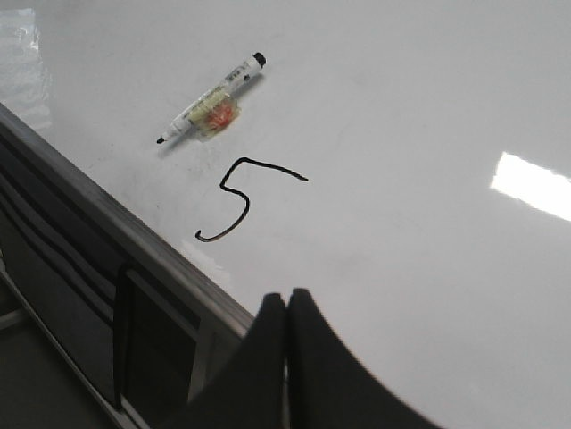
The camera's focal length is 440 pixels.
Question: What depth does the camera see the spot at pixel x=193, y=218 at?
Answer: 404 millimeters

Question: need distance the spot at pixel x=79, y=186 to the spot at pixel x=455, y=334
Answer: 386 millimeters

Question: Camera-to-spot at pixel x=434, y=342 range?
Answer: 299 millimeters

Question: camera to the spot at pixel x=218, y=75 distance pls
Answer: 462 millimeters

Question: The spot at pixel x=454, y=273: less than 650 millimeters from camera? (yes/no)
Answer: Yes

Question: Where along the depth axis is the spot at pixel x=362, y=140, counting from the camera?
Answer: 371 millimeters

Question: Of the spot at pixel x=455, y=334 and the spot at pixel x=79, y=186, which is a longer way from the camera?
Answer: The spot at pixel x=79, y=186

